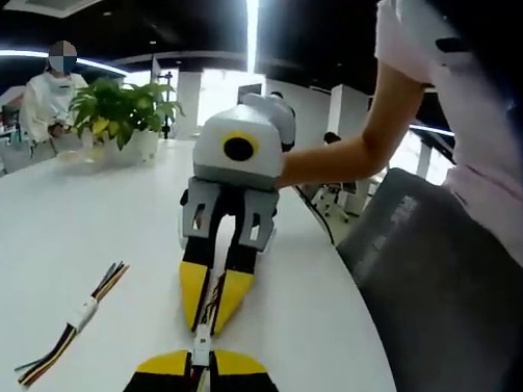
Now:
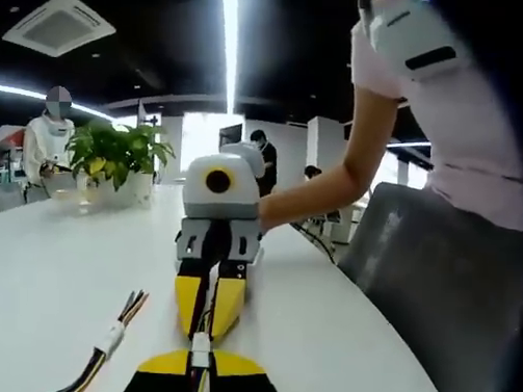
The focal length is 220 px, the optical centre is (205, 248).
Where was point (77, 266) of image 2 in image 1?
[69, 233]
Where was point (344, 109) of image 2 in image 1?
[370, 82]
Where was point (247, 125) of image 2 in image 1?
[268, 85]
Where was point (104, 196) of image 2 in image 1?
[109, 154]
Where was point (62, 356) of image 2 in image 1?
[43, 328]
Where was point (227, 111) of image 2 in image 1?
[247, 70]
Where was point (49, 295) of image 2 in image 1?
[39, 266]
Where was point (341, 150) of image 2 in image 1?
[361, 121]
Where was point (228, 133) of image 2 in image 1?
[247, 91]
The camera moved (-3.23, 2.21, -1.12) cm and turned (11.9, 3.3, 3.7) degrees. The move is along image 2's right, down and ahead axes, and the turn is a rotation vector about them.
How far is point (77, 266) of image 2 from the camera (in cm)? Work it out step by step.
Match in image 1: (69, 233)
Lens distortion: too large to triangulate
Depth ≈ 27.2 cm
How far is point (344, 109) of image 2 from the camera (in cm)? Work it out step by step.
Match in image 1: (370, 82)
Lens distortion: too large to triangulate
Depth ≈ 327.2 cm
